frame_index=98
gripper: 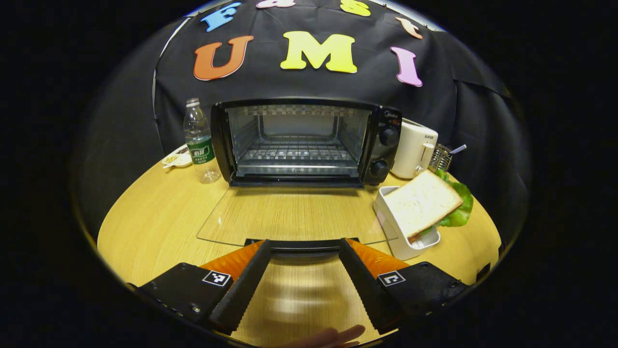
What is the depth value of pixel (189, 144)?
23.8 centimetres

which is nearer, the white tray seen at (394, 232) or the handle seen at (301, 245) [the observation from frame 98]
The handle

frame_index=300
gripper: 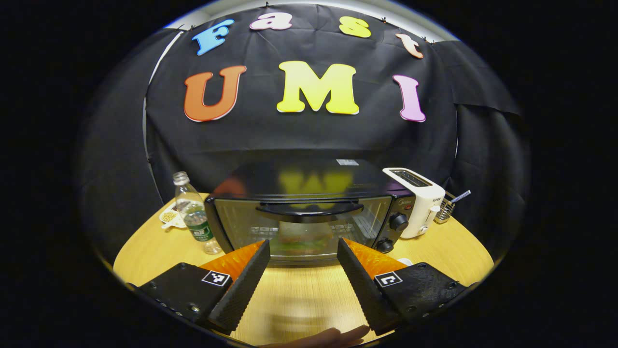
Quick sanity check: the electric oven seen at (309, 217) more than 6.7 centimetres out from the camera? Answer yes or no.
Yes

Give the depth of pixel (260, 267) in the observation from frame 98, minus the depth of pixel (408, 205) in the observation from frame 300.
-9.5 centimetres

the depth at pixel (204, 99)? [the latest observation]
46.9 centimetres

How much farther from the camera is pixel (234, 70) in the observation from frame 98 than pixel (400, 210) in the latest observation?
25.0 centimetres

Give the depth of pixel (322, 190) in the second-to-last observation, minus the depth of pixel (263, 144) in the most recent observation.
-27.4 centimetres

